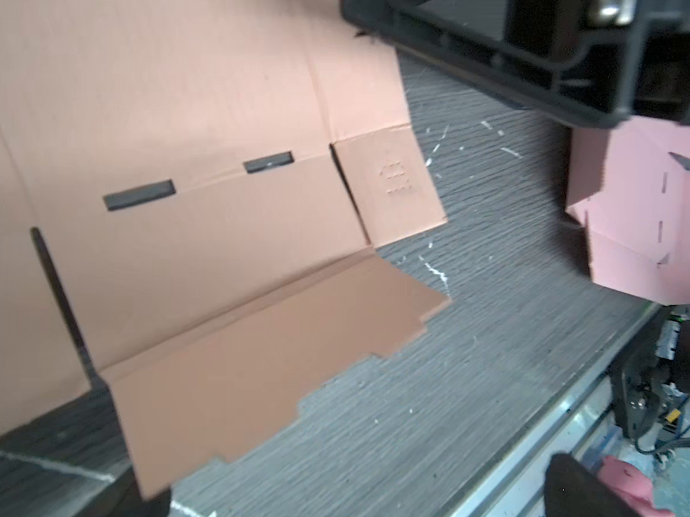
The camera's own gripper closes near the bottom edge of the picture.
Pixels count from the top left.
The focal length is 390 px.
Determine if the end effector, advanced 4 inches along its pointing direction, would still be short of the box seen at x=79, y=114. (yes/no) No.
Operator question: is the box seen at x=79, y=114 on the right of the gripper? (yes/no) No.
